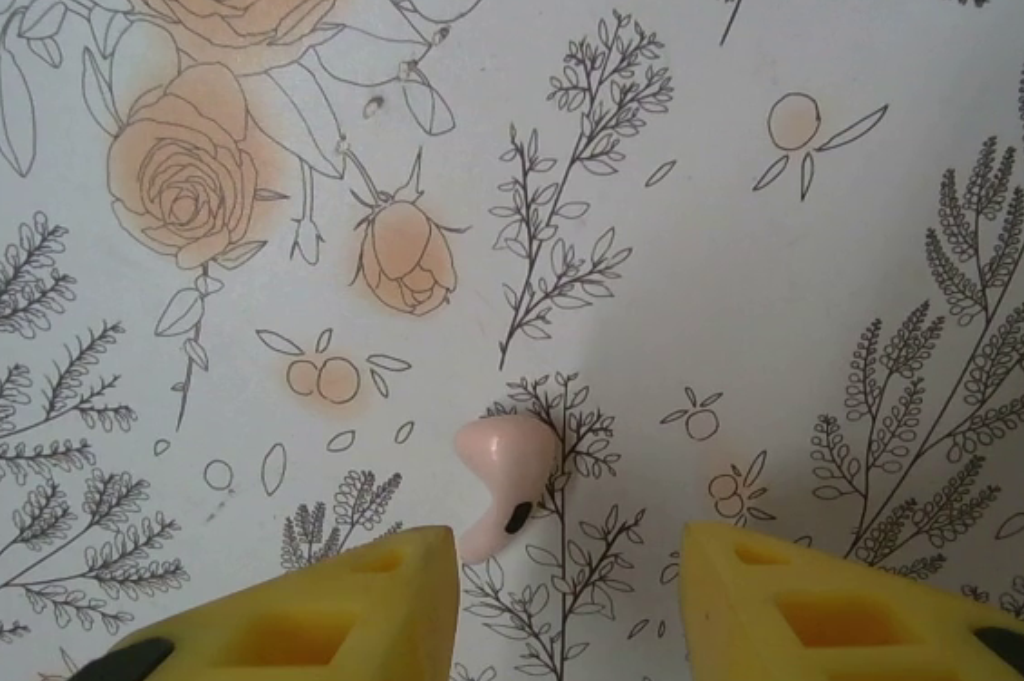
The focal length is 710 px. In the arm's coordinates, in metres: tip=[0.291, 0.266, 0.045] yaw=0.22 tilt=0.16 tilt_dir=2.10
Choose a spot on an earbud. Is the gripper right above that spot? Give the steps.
Earbud: pixel (502, 479)
Going straight down, the gripper lands at: (574, 437)
Gap right in the image ≈ -0.012 m
Gap up in the image ≈ -0.004 m
Image right, in the arm's axes = (cos(yaw), sin(yaw)) = (cos(0.22), sin(0.22)) = (0.976, 0.218)
Image up, in the arm's axes = (-sin(yaw), cos(yaw)) = (-0.218, 0.976)
Move = gap right × image right + gap up × image up = -0.012 × (0.976, 0.218) + (-0.004) × (-0.218, 0.976) = (-0.011, -0.007) m
Target = tip + move = (0.291, 0.266) + (-0.011, -0.007) = (0.280, 0.259) m
Length of the move = √((-0.011)² + (-0.007)²) = 0.013 m
Lined up (within 0.02 m)? 0.013 < 0.02, so yes
